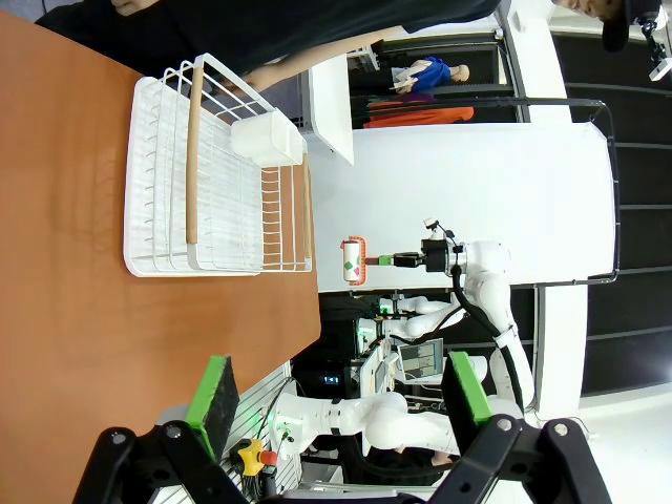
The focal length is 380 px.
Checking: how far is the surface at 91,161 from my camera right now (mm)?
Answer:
roughly 412 millimeters
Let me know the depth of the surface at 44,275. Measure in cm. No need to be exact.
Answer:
roughly 34 centimeters
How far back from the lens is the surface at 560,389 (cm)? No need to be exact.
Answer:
roughly 310 centimeters
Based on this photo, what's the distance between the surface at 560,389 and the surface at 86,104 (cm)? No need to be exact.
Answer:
roughly 396 centimeters
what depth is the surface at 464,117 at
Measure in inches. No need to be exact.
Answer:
roughly 99 inches
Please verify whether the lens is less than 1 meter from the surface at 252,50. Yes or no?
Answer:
yes
